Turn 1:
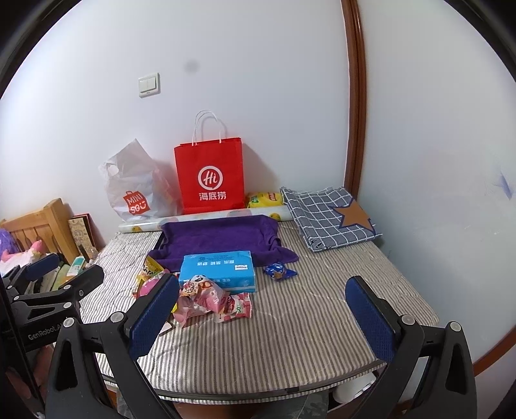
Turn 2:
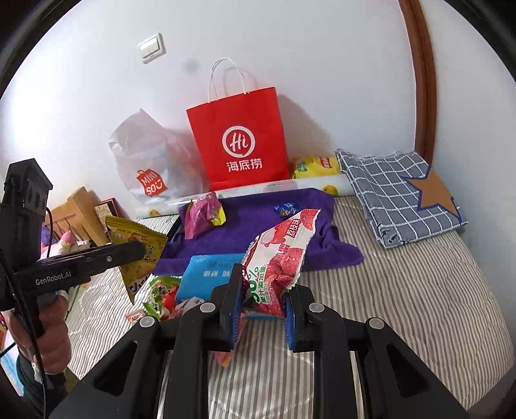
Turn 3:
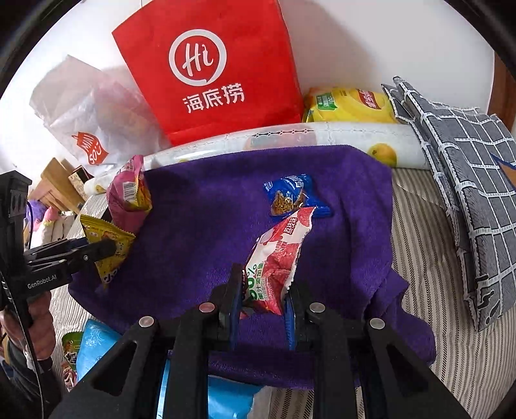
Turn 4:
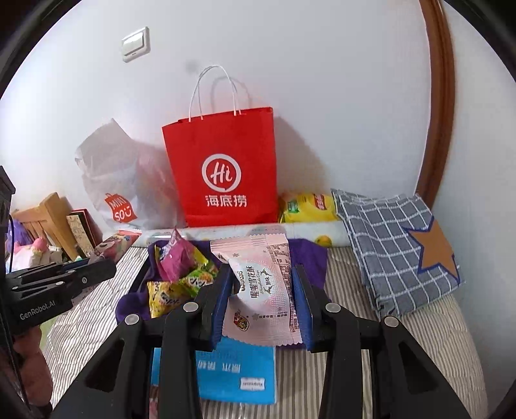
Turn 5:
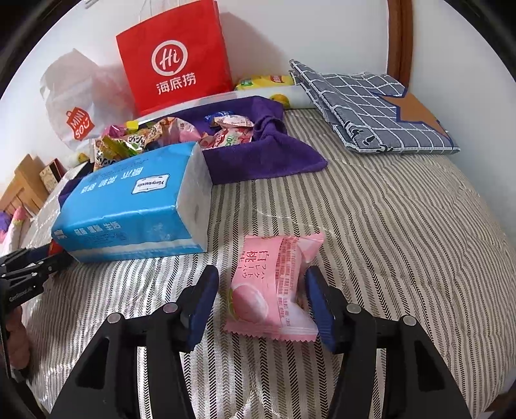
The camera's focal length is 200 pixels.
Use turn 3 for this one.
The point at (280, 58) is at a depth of 167 mm.
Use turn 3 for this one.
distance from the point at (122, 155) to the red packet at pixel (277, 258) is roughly 357 mm
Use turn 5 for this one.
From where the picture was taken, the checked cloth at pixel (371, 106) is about 267 mm away.
